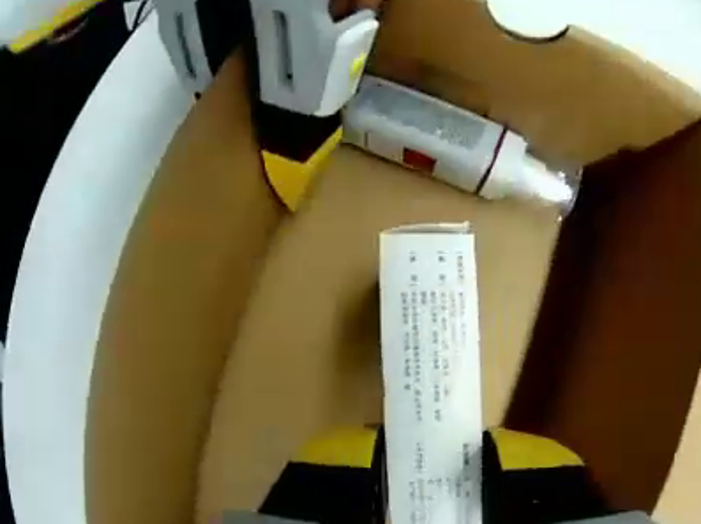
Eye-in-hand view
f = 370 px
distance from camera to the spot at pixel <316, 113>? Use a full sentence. The spot at pixel <316, 113> has a depth from the camera of 10.7 cm.
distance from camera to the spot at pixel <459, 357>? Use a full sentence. The spot at pixel <459, 357> has a depth from the camera of 9.4 cm.
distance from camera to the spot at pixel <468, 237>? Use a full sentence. The spot at pixel <468, 237> has a depth from the camera of 10.1 cm.
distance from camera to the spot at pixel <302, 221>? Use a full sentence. The spot at pixel <302, 221> has a depth from the camera of 17.6 cm.
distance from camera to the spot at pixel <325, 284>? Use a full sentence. The spot at pixel <325, 284> has a depth from the camera of 16.9 cm.
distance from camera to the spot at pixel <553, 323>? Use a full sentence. The spot at pixel <553, 323> has a depth from the camera of 15.2 cm.
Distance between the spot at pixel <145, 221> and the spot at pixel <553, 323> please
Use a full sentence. The actual distance between the spot at pixel <145, 221> and the spot at pixel <553, 323> is close to 16.6 cm.
